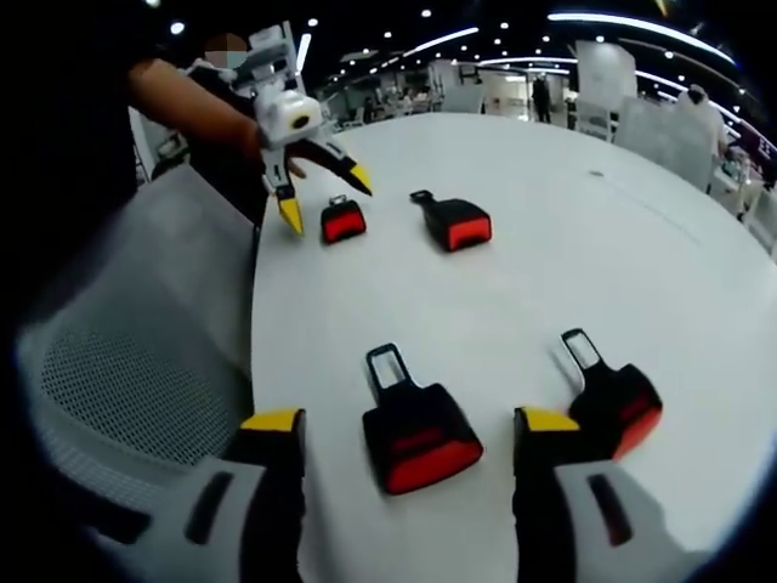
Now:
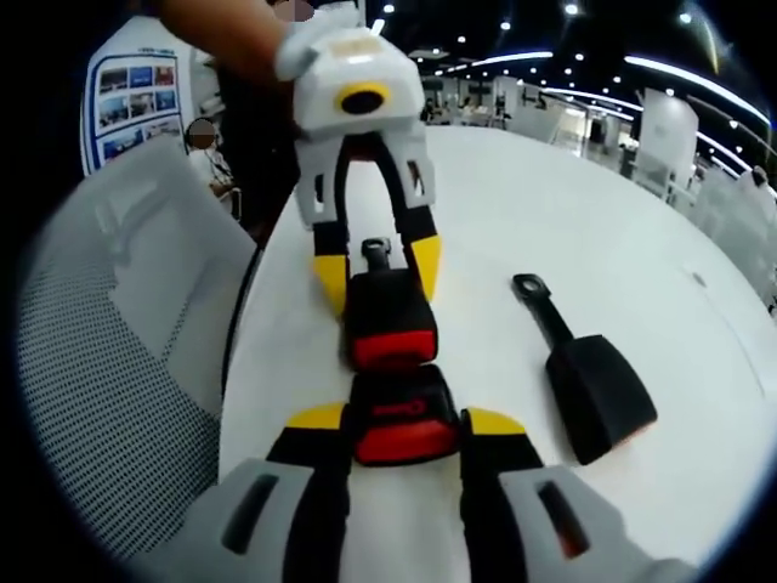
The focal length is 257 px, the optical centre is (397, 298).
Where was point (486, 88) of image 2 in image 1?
[422, 74]
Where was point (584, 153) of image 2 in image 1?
[531, 116]
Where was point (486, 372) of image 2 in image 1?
[389, 231]
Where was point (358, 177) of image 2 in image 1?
[314, 174]
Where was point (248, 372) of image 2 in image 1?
[264, 270]
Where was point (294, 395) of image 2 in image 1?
[292, 267]
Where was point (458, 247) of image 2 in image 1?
[378, 191]
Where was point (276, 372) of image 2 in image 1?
[281, 263]
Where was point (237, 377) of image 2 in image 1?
[258, 274]
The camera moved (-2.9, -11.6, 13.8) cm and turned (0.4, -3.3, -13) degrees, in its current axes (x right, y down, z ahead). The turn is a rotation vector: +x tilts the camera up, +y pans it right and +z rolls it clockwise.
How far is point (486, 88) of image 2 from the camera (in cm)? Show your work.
Match in image 1: (422, 74)
Lens distortion: too large to triangulate
Depth: about 395.1 cm
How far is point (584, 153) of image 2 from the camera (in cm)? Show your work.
Match in image 1: (531, 116)
Lens distortion: too large to triangulate
Depth: about 370.9 cm
